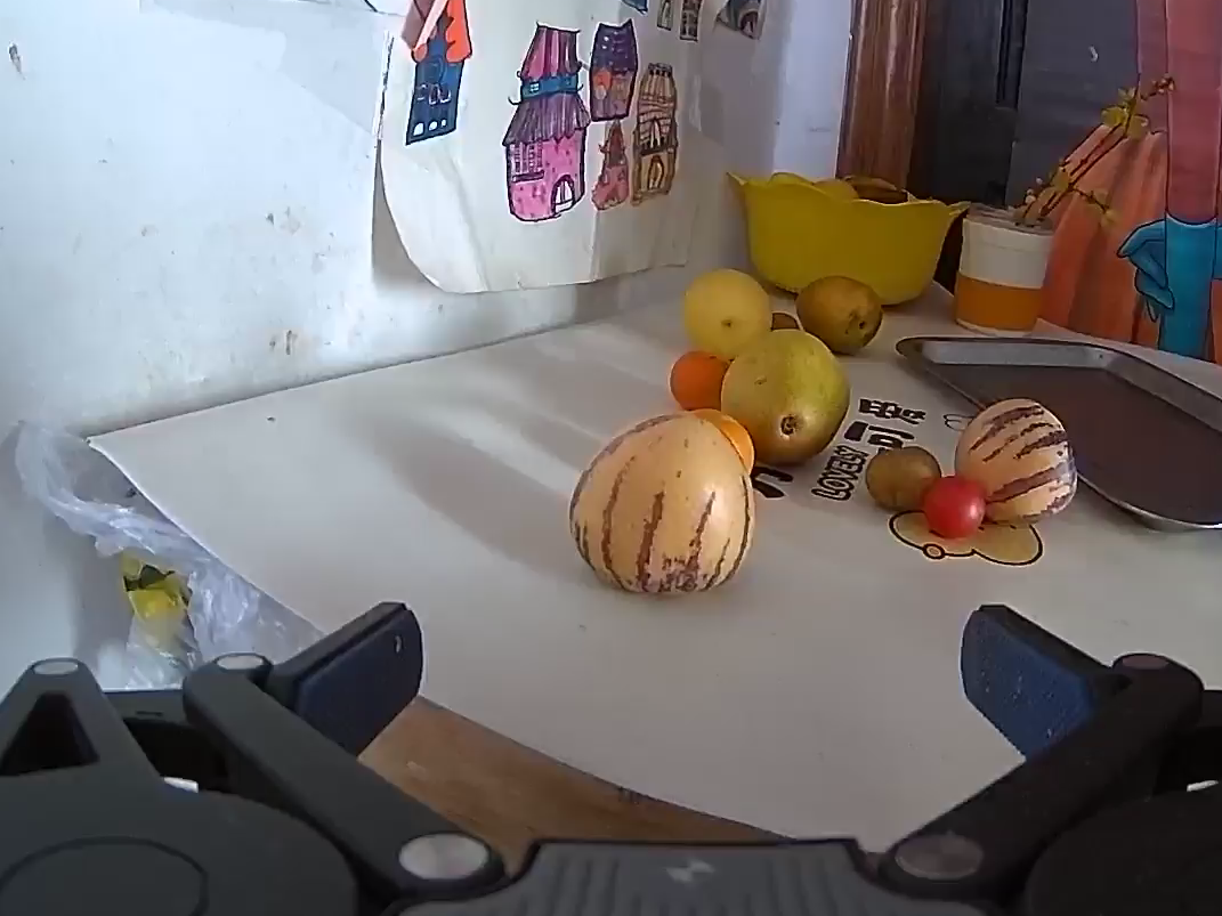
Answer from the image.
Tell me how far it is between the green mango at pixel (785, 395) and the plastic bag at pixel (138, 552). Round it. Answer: About 0.23 m
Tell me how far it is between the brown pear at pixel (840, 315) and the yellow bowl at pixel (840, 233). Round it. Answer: About 0.15 m
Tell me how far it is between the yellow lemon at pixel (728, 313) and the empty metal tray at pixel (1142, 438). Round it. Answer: About 0.25 m
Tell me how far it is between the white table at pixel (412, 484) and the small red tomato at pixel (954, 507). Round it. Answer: About 0.19 m
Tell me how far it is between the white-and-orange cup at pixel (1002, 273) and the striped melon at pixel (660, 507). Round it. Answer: About 0.53 m
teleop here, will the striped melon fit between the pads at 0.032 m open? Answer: No
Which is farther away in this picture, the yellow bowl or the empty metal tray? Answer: The yellow bowl
